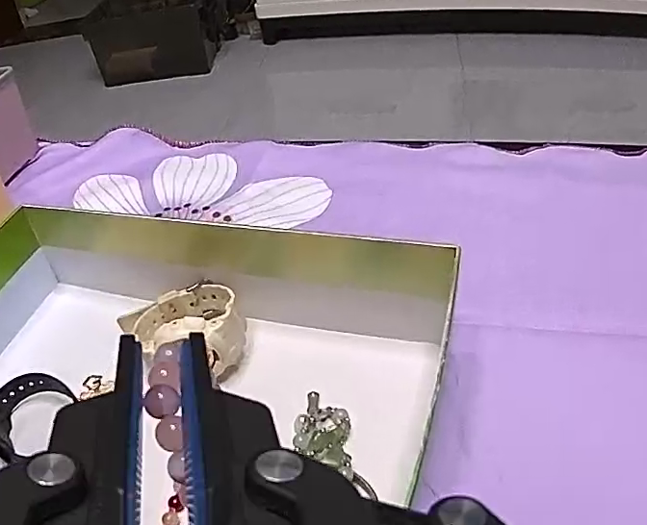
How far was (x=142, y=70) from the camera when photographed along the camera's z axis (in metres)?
1.733

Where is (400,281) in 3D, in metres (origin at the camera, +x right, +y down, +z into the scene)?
(0.040, 0.010, 0.306)

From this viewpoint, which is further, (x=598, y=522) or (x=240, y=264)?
(x=240, y=264)

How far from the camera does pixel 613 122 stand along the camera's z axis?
1322 mm

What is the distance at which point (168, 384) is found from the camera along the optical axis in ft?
0.415

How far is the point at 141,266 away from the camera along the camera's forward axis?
1.163 feet

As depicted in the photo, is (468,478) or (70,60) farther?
(70,60)

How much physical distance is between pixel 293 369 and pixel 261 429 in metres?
0.238

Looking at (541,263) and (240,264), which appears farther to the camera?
(541,263)

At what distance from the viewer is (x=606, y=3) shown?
5.062 feet

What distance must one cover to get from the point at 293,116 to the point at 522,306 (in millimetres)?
1200

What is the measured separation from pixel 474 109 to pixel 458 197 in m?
1.073

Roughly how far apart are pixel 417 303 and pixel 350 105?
1240mm

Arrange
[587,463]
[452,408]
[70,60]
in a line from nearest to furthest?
[587,463], [452,408], [70,60]

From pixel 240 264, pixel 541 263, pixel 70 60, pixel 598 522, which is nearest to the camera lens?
pixel 598 522

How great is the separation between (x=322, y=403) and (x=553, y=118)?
49.60 inches

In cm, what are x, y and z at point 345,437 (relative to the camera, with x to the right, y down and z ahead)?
(1.4, 8.7, 28.8)

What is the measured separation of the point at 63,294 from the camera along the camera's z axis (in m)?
0.386

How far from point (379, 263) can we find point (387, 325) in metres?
0.045

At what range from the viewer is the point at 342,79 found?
1585 millimetres

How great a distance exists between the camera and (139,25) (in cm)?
163.3

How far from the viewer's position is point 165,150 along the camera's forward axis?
1.715 feet

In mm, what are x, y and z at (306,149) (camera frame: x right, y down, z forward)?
(-13, -97, 505)
